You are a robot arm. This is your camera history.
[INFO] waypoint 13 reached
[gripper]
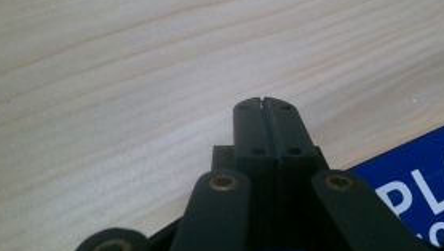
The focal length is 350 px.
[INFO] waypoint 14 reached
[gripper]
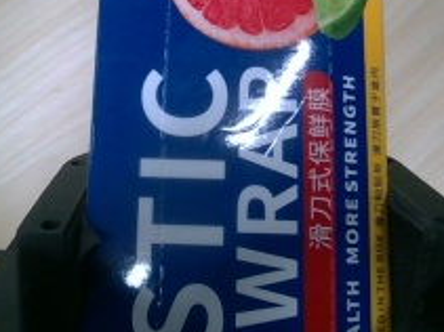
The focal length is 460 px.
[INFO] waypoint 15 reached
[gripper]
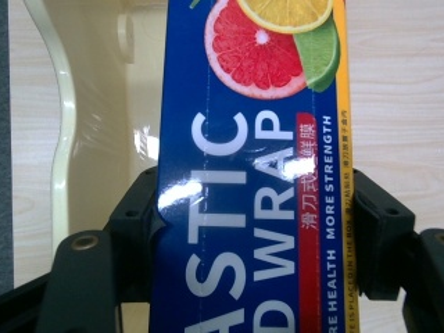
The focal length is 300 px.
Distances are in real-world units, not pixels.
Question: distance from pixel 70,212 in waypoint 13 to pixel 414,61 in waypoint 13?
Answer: roughly 18.1 centimeters

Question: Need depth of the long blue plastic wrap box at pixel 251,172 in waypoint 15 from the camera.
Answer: 7.7 centimeters from the camera.

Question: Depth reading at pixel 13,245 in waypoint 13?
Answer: It's roughly 12.6 centimeters from the lens.

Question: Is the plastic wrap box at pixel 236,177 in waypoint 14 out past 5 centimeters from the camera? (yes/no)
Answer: Yes.

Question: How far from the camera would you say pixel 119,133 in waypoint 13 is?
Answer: 14.4 centimeters.

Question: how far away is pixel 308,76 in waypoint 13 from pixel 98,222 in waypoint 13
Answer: I get 11.4 centimeters.

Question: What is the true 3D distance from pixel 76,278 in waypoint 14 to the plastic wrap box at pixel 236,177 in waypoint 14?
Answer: That's roughly 3.0 centimeters.

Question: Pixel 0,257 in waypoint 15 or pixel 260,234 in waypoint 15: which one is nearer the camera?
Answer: Should be pixel 260,234 in waypoint 15.

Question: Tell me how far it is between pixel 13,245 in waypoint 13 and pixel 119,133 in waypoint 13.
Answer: My estimate is 5.3 centimeters.

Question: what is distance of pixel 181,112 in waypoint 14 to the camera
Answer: Roughly 7.6 centimeters from the viewpoint.

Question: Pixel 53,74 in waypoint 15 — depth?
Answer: Close to 34.1 centimeters.

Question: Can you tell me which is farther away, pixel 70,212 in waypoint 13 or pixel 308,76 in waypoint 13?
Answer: Pixel 308,76 in waypoint 13, I'd say.

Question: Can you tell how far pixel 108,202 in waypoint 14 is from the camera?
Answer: Looks like 7.4 centimeters.

